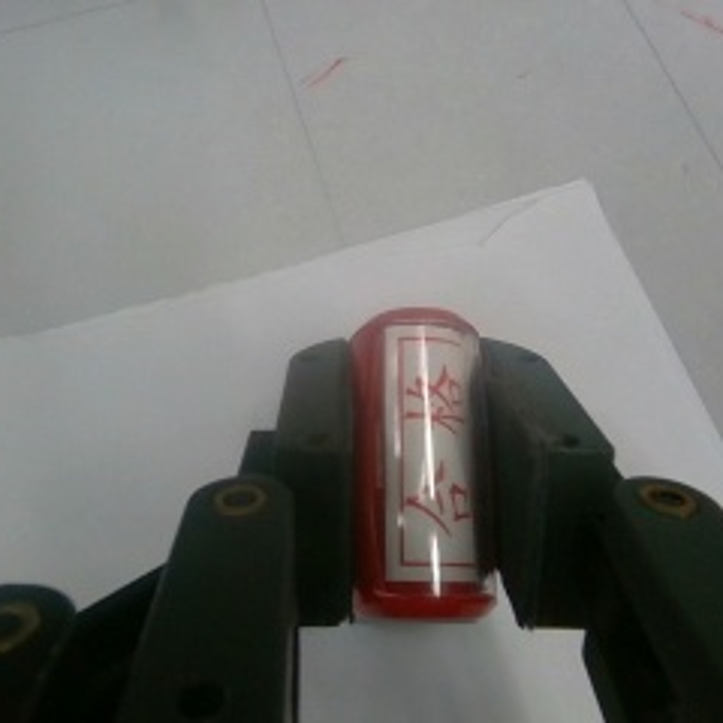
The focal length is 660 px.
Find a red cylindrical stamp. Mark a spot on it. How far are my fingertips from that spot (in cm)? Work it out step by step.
Where the fingertips would meet: pixel (406, 398), depth ≈ 11.2 cm
Red cylindrical stamp: pixel (423, 564), depth ≈ 8.0 cm
Ahead = object depth − fingertip depth = 8.0 − 11.2 = -3.2 cm
Right of the fingertips ≈ 0.0 cm
Down from the fingertips ≈ 1.8 cm
Straight-line distance = √(ahead² + right² + down²) = √((-3.2)² + 0.0² + 1.8²) = 3.7 cm
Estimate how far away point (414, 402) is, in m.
0.089
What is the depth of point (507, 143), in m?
0.159
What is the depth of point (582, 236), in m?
0.146
